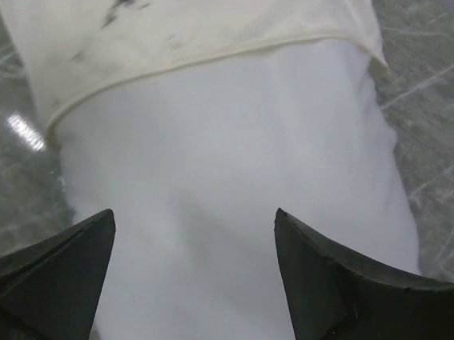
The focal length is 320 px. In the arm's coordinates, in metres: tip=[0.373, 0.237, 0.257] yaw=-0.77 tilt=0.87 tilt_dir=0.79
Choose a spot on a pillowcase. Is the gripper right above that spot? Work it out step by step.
Pillowcase: pixel (206, 21)
Where the gripper would land: (196, 205)
Gap right in the picture ≈ 0.007 m
Gap up in the picture ≈ 0.119 m
Picture right, in the arm's axes = (cos(yaw), sin(yaw)) = (cos(-0.77), sin(-0.77)) = (0.718, -0.696)
Picture up, in the arm's axes = (-sin(yaw), cos(yaw)) = (0.696, 0.718)
Move = gap right · picture right + gap up · picture up = 0.007 · (0.718, -0.696) + 0.119 · (0.696, 0.718) = (0.088, 0.081) m
Goal = tip + move = (0.373, 0.237) + (0.088, 0.081) = (0.461, 0.318) m
Distance to move = √(0.088² + 0.081²) = 0.120 m
Lined up (within 0.02 m)? 0.120 ≥ 0.02, so no
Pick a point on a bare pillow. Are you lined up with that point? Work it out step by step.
Bare pillow: pixel (246, 189)
Where the gripper would land: (196, 205)
Gap right in the picture ≈ 0.034 m
Gap up in the picture ≈ 0.011 m
Picture right, in the arm's axes = (cos(yaw), sin(yaw)) = (cos(-0.77), sin(-0.77)) = (0.718, -0.696)
Picture up, in the arm's axes = (-sin(yaw), cos(yaw)) = (0.696, 0.718)
Move = gap right · picture right + gap up · picture up = 0.034 · (0.718, -0.696) + 0.011 · (0.696, 0.718) = (0.032, -0.016) m
Goal = tip + move = (0.373, 0.237) + (0.032, -0.016) = (0.405, 0.221) m
Distance to move = √(0.032² + (-0.016)²) = 0.036 m
Lined up (within 0.02 m)? 0.036 ≥ 0.02, so no
